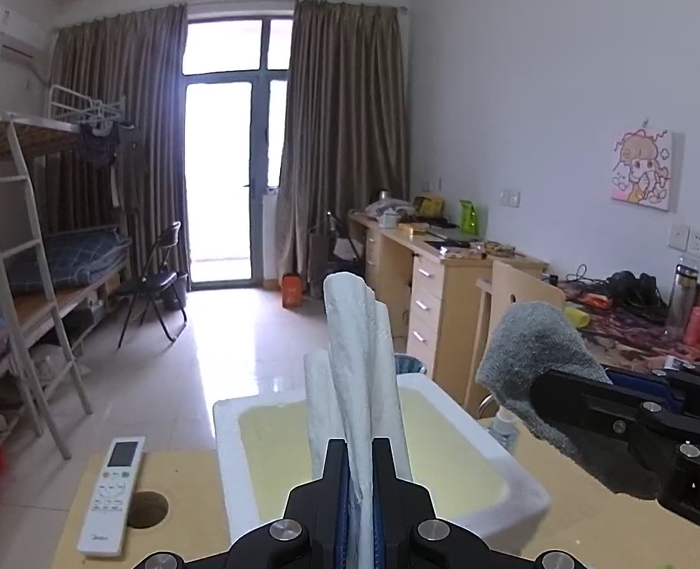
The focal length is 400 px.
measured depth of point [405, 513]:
0.08 m.
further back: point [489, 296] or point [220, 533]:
Point [489, 296].
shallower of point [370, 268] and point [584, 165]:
Point [584, 165].
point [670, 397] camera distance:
0.11 m.
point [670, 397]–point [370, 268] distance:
2.70 m.
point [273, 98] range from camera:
3.37 m.
